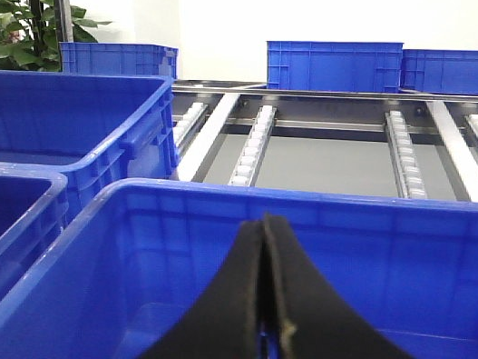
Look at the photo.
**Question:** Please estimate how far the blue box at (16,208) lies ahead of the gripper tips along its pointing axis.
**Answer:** ~12.6 inches.

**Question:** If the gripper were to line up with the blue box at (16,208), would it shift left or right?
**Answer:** Left.

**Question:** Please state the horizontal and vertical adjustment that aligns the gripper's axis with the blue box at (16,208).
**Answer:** 10.0 inches left; 6.7 inches down.

